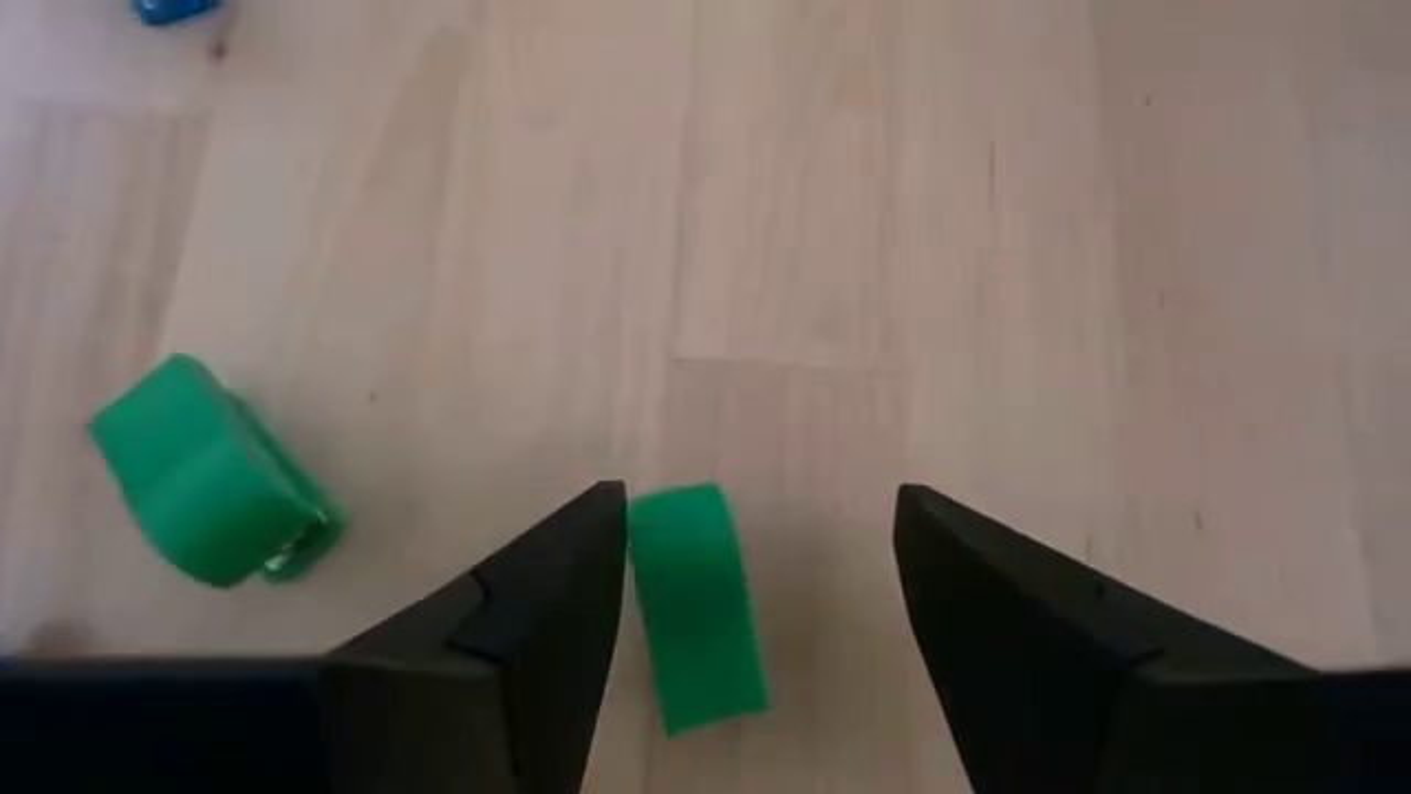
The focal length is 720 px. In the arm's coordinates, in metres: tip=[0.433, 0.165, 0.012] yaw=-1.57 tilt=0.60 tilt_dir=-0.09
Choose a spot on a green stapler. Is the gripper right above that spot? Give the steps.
Green stapler: pixel (695, 607)
Spot straight below the gripper: (751, 527)
Error right in the picture: about -0.011 m
Error up in the picture: about -0.013 m
Picture right, in the arm's axes = (cos(yaw), sin(yaw)) = (cos(-1.57), sin(-1.57)) = (0.001, -1.000)
Picture up, in the arm's axes = (-sin(yaw), cos(yaw)) = (1.000, 0.001)
Move = error right * picture right + error up * picture up = -0.011 * (0.001, -1.000) + (-0.013) * (1.000, 0.001) = (-0.013, 0.011) m
New position = tip + move = (0.433, 0.165) + (-0.013, 0.011) = (0.420, 0.176) m
Length of the move = sqrt((-0.013)^2 + 0.011^2) = 0.017 m
Lined up (within 0.02 m)? 0.017 < 0.02, so yes
